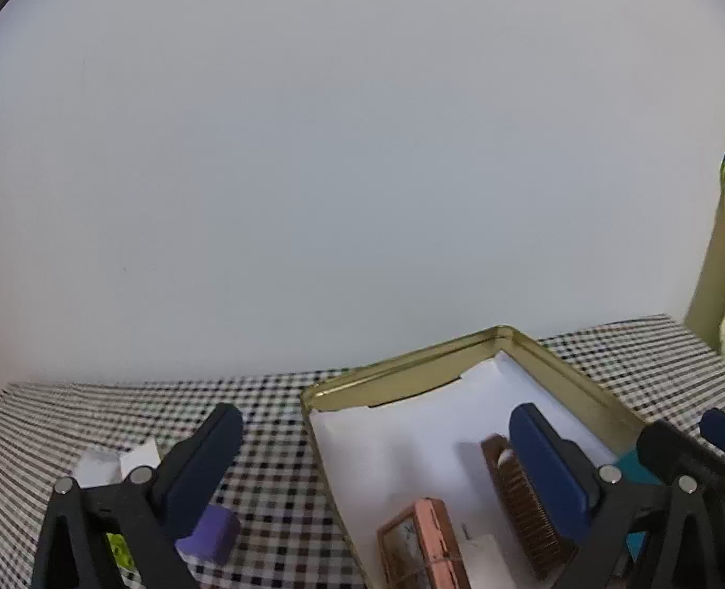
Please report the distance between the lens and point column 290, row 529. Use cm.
Roughly 17.0 centimetres from the viewpoint.
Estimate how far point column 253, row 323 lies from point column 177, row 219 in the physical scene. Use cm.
Roughly 13.2 centimetres in a straight line.
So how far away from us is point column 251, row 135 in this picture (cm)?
I'd say 24.3 centimetres.
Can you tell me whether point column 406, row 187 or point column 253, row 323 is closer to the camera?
Closer: point column 406, row 187
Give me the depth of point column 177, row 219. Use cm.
About 26.9 centimetres from the camera.
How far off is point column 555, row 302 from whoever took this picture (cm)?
32.8 centimetres.
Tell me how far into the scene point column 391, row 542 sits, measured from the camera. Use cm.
Close to 13.7 centimetres.
